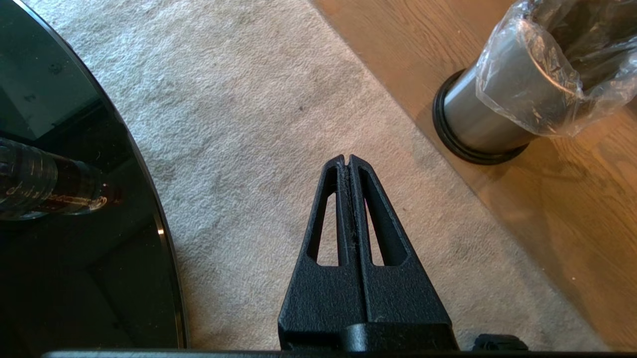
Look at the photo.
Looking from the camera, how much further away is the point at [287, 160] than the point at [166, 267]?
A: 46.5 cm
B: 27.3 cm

A: 46.5 cm

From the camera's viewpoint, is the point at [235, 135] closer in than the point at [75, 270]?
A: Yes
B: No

B: No

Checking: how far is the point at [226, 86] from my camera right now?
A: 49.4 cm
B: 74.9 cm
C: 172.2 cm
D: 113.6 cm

B: 74.9 cm

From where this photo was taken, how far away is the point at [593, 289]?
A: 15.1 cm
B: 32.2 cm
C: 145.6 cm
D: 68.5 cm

D: 68.5 cm

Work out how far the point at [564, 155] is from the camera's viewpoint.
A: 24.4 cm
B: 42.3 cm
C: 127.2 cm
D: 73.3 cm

D: 73.3 cm

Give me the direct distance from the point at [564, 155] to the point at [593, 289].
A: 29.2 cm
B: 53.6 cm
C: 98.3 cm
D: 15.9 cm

A: 29.2 cm

